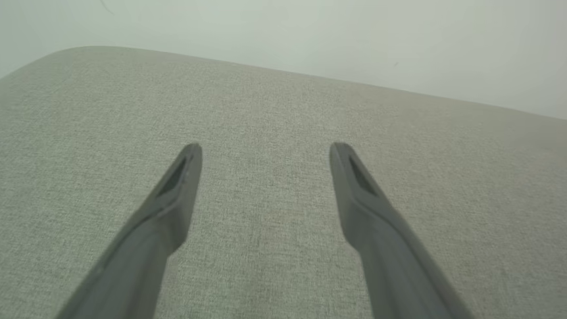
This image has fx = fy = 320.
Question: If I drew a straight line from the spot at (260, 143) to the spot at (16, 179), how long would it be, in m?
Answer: 0.196 m

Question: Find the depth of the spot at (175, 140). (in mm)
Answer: 280 mm

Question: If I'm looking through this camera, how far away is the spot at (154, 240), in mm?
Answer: 74 mm

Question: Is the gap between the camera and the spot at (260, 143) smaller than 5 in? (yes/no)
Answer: No

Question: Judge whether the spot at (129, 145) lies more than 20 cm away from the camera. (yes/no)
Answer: Yes

